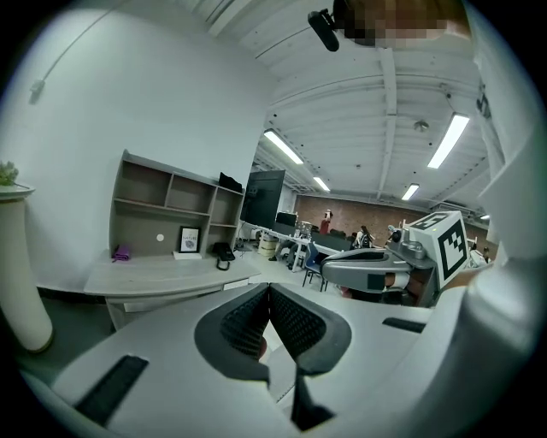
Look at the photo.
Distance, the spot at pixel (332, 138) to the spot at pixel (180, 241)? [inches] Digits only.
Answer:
117
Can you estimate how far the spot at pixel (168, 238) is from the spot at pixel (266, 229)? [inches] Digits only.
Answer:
112
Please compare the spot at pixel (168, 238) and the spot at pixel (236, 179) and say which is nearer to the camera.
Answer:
spot at pixel (168, 238)
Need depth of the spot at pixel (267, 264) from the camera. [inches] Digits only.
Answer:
117
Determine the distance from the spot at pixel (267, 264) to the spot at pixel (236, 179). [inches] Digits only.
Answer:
93
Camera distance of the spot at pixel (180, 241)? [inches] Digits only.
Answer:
33
